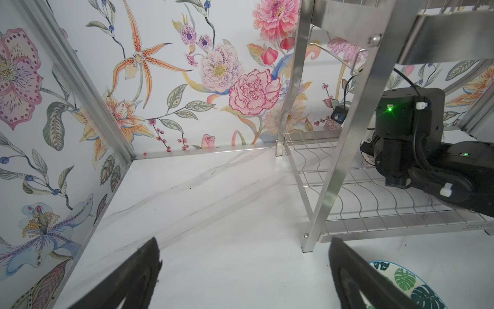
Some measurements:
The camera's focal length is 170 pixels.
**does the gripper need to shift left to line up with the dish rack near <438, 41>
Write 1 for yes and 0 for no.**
0

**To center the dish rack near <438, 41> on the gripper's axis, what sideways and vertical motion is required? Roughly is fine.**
right by 14 cm, up by 10 cm

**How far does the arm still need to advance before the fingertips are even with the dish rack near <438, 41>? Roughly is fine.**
8 cm

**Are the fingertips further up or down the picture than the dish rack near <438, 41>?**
down

